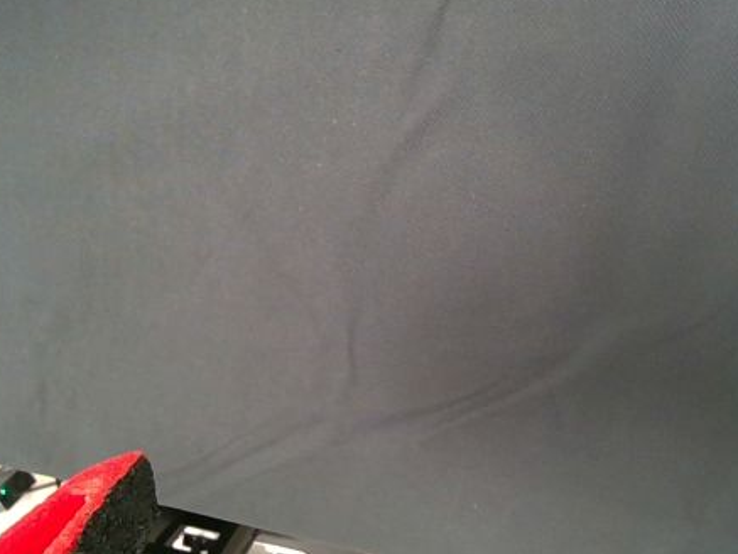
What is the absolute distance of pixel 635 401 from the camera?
22.6 centimetres

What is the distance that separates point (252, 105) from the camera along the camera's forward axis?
21.2 centimetres

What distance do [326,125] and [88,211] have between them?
0.292 ft

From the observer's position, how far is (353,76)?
205mm

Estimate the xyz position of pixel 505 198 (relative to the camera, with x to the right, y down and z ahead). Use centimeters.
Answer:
(4.4, -2.5, 21.1)

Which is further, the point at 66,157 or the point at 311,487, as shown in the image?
the point at 311,487

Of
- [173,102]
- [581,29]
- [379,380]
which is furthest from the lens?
[379,380]

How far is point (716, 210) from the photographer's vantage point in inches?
7.96

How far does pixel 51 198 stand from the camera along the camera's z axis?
0.231 m

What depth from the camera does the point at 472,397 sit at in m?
0.235

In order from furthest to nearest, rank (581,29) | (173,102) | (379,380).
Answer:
(379,380) > (173,102) > (581,29)

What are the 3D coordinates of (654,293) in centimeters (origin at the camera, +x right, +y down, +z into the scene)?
(9.6, 0.5, 21.3)

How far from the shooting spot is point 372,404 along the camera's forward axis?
24.1 centimetres

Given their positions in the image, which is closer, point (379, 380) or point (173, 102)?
point (173, 102)

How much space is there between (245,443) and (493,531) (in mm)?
105

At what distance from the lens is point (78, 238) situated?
0.235m

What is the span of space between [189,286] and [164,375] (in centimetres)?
3.9

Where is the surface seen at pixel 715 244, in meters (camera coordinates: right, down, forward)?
(0.113, -0.011, 0.206)

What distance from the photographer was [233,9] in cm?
20.4

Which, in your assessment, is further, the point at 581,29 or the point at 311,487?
the point at 311,487

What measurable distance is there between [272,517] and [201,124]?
6.12 inches

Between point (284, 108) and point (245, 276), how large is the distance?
0.059m

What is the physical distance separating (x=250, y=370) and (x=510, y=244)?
0.346ft
